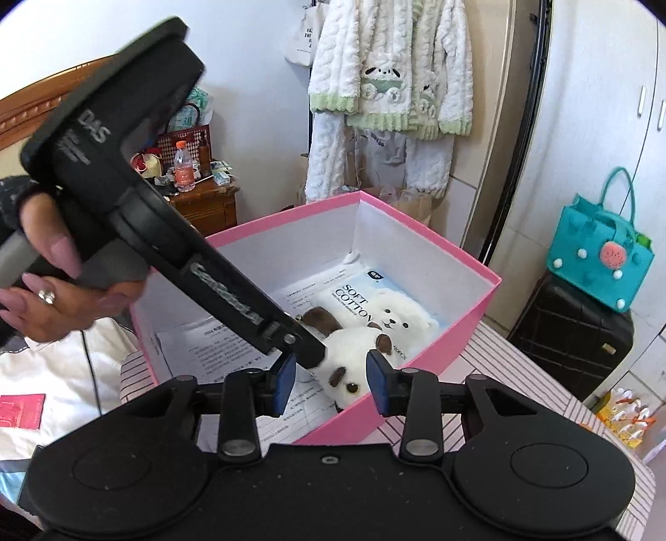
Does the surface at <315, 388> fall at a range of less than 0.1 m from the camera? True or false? false
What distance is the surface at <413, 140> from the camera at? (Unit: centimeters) 101.5 cm
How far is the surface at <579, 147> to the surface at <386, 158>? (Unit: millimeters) 851 mm
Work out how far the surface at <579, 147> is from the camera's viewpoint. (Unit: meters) 0.602 m
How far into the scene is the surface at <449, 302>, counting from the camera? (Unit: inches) 12.5 in
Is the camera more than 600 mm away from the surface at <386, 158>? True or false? true
